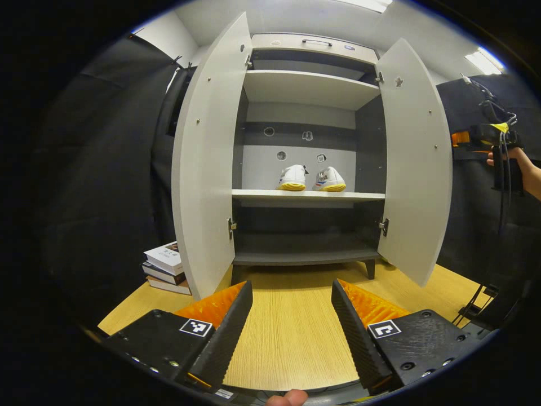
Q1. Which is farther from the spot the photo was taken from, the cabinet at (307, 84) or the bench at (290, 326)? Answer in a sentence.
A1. That's the cabinet.

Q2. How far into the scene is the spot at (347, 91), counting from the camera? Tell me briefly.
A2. About 49 cm.

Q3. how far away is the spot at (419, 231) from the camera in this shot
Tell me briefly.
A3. Roughly 31 cm from the viewpoint.

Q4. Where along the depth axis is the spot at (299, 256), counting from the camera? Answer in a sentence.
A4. That's 55 cm.

